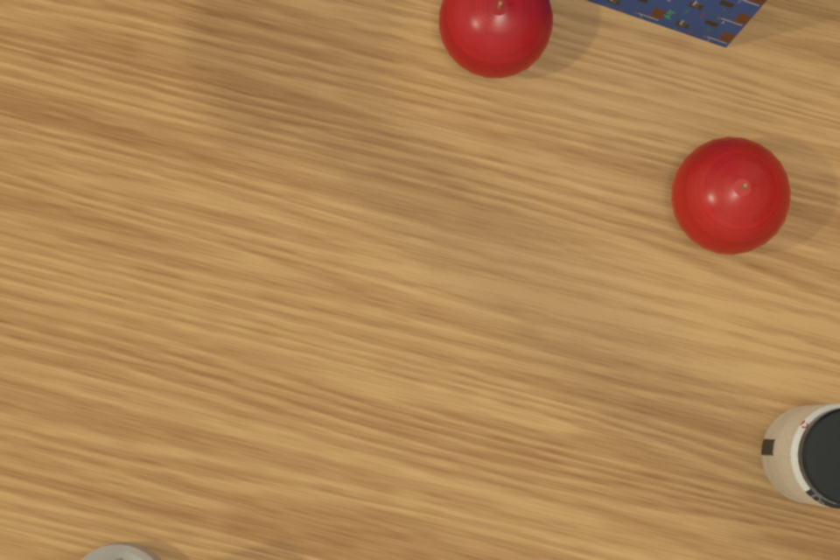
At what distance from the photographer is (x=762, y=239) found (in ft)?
3.603

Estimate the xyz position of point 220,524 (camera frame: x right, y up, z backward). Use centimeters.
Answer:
(-13.8, -16.9, -112.7)

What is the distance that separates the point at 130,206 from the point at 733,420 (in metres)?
0.448

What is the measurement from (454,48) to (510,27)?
4.3 centimetres

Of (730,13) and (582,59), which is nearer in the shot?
(730,13)

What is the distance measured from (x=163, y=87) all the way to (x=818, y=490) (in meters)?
0.525

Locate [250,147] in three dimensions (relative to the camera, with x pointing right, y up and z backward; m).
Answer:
(-0.120, 0.094, -1.153)

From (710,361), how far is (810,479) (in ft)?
0.461

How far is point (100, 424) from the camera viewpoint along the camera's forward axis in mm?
1132

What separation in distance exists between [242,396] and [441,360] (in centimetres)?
14.1

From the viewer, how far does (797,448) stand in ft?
3.433

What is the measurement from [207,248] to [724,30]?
0.389m

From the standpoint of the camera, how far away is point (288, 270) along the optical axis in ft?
3.756

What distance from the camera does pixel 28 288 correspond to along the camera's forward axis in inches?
44.90

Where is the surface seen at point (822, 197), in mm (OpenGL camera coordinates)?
(285, 59, -1156)

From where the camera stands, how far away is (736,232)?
108.8 cm

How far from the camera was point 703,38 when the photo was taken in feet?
3.811

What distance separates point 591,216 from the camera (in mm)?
1152

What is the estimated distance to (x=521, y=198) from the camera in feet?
3.781
